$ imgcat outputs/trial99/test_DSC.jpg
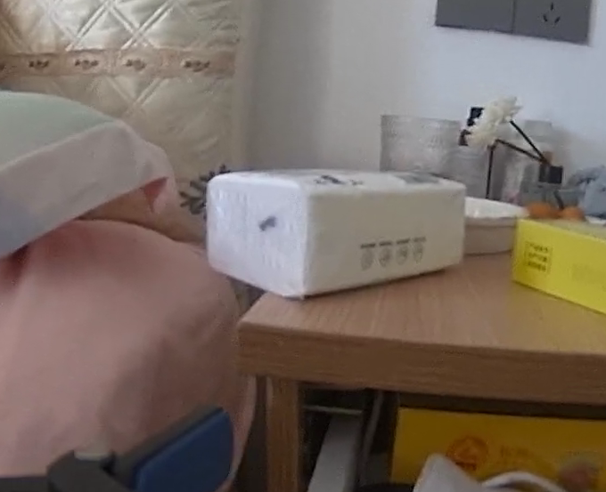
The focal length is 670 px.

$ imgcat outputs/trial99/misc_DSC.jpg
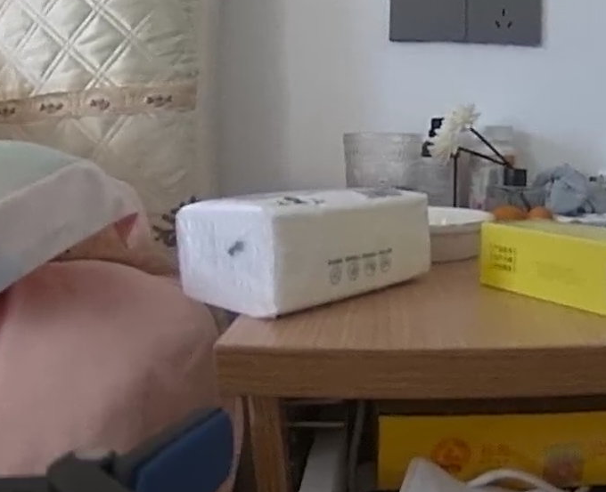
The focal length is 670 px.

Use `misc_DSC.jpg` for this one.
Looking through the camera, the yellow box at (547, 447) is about 34.7 centimetres away.
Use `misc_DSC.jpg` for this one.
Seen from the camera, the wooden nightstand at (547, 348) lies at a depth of 28.5 centimetres.
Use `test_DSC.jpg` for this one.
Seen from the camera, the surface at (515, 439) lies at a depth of 33.7 centimetres.
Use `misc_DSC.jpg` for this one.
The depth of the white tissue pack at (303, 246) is 34.9 centimetres.
